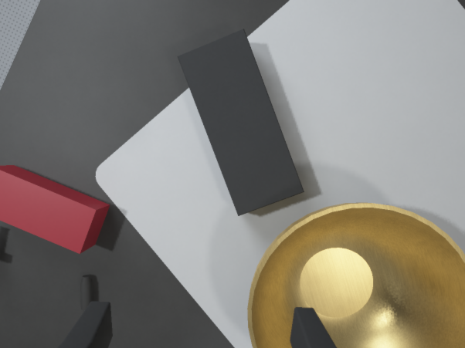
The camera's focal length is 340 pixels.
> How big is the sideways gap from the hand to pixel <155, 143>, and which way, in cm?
I'd say 4.8 centimetres left.
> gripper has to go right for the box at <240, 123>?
yes
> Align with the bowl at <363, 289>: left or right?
Pretty sure it's right.
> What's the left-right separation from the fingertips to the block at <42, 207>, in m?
0.140 metres left to line up with the block at <42, 207>.
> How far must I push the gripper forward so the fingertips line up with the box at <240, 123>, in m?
0.175 metres more.
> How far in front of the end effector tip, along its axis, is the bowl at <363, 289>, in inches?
About 6.2 inches, forward only.
